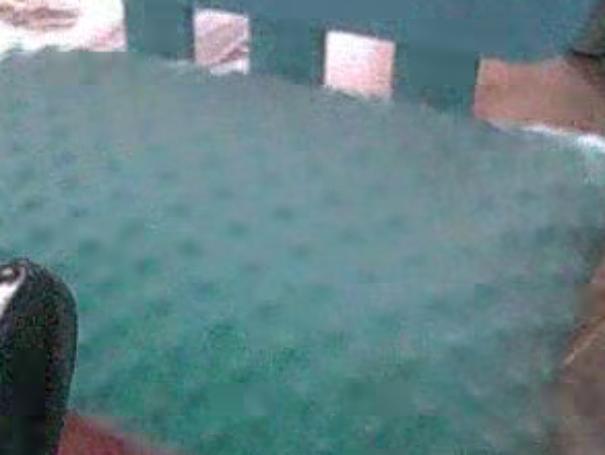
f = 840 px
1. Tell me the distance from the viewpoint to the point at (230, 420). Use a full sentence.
The camera is separated from the point at (230, 420) by 31.4 cm.
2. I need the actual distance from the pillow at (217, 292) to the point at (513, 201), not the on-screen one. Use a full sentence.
Between the pillow at (217, 292) and the point at (513, 201), the distance is 13.9 cm.
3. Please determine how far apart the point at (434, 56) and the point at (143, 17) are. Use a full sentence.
Measured in 3D, the distance from the point at (434, 56) to the point at (143, 17) is 19.1 cm.
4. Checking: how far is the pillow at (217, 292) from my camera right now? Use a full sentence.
Judging by eye, the pillow at (217, 292) is 34.0 cm from the camera.
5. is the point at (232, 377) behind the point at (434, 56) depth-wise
no
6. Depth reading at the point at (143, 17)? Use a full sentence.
The z-distance from the camera to the point at (143, 17) is 53.2 cm.
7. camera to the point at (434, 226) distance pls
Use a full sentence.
Along the camera's viewing axis, the point at (434, 226) is 36.3 cm out.
